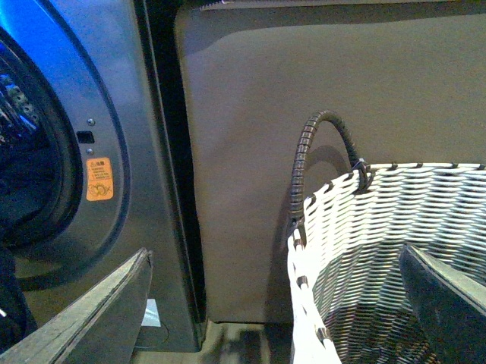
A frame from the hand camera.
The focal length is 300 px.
Determine the axial distance between the fingertips and the basket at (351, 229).
A. 22.7 centimeters B. 43.7 centimeters C. 84.3 centimeters D. 162.7 centimeters
-> A
hmm, the basket... left of my hand or right?
A. left B. right
-> B
